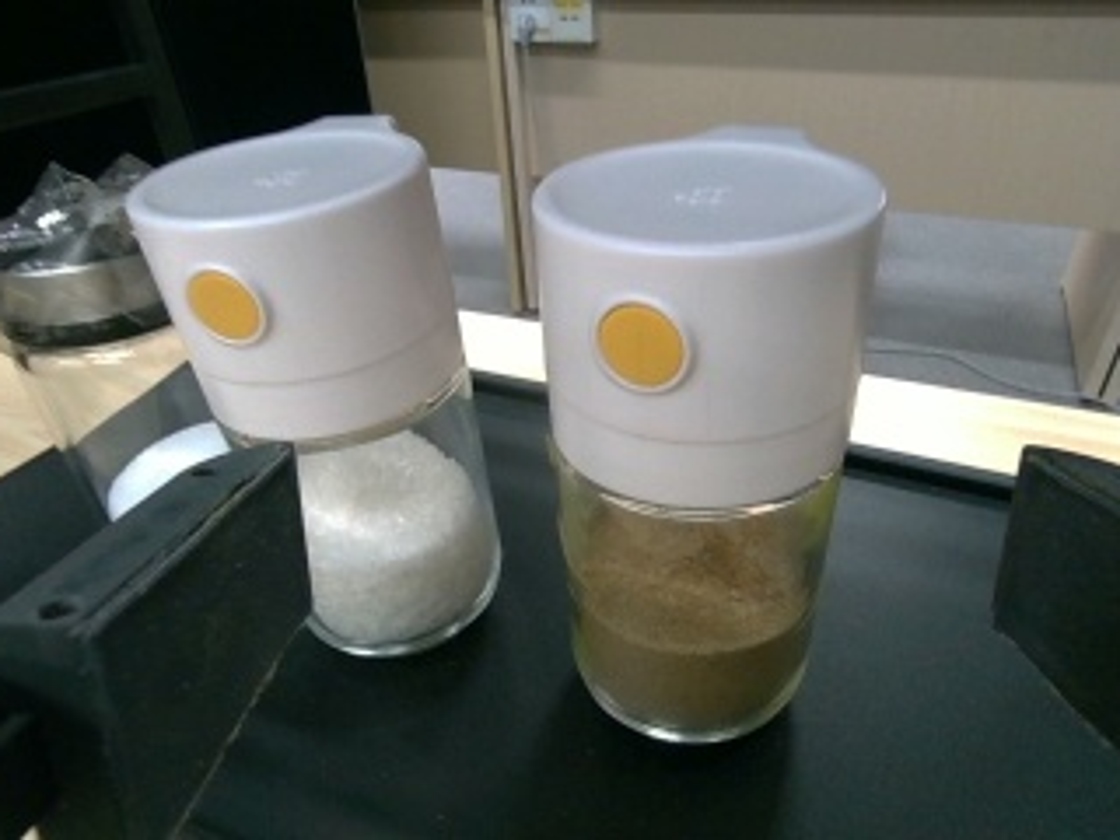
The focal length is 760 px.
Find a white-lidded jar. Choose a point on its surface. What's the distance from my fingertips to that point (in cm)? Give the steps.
Where the fingertips would meet: at (640, 479), depth ~ 11.2 cm
White-lidded jar: at (285, 222), depth ~ 13.5 cm
Forward = object depth - fingertip depth = 13.5 - 11.2 = 2.3 cm
Right of the fingertips ~ -6.1 cm
Down from the fingertips ~ -4.4 cm
Distance = sqrt(forward**2 + right**2 + down**2) = sqrt(2.3**2 + (-6.1)**2 + (-4.4)**2) = 7.9 cm
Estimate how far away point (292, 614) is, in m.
0.089
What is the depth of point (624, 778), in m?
0.181
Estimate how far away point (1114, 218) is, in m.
1.275
